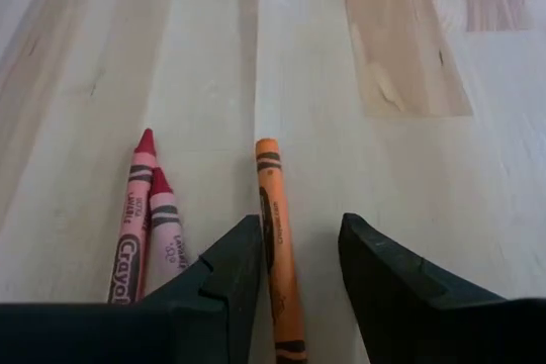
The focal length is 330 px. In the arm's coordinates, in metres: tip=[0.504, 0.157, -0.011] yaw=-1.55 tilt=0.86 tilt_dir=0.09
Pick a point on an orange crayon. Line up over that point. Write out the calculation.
Orange crayon: at (275, 243)
Spot straight below the gripper: (306, 236)
Offset right in the picture: about -0.009 m
Offset up in the picture: about -0.008 m
Picture right, in the arm's axes = (cos(yaw), sin(yaw)) = (cos(-1.55), sin(-1.55)) = (0.021, -1.000)
Picture up, in the arm's axes = (-sin(yaw), cos(yaw)) = (1.000, 0.021)
Move = offset right * picture right + offset up * picture up = -0.009 * (0.021, -1.000) + (-0.008) * (1.000, 0.021) = (-0.008, 0.009) m
New position = tip + move = (0.504, 0.157) + (-0.008, 0.009) = (0.496, 0.166) m
Length of the move = sqrt((-0.008)^2 + 0.009^2) = 0.012 m
Lined up already (within 0.02 m)? 0.012 < 0.02, so yes
